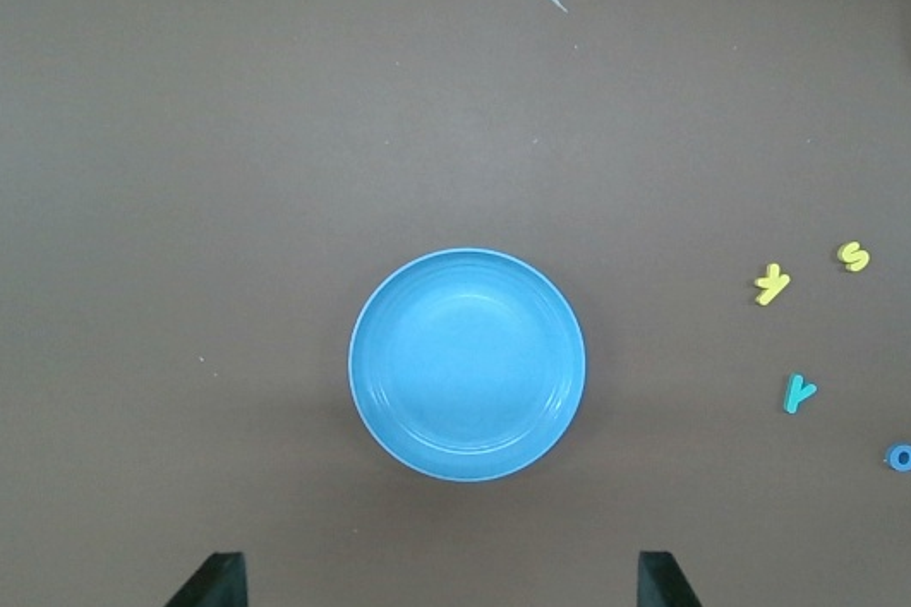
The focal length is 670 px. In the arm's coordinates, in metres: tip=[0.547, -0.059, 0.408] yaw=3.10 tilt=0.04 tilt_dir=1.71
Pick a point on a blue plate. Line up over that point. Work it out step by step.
Blue plate: pixel (467, 342)
Going straight down, the gripper lands at: (471, 330)
Gap right in the image ≈ -0.004 m
Gap up in the image ≈ -0.009 m
Image right, in the arm's axes = (cos(yaw), sin(yaw)) = (cos(3.10), sin(3.10)) = (-0.999, 0.042)
Image up, in the arm's axes = (-sin(yaw), cos(yaw)) = (-0.042, -0.999)
Move = gap right * image right + gap up * image up = -0.004 * (-0.999, 0.042) + (-0.009) * (-0.042, -0.999) = (0.004, 0.009) m
Target = tip + move = (0.547, -0.059) + (0.004, 0.009) = (0.551, -0.050) m
Distance to move = sqrt(0.004^2 + 0.009^2) = 0.010 m
Lined up before the move (within 0.02 m)? 0.010 < 0.02, so yes
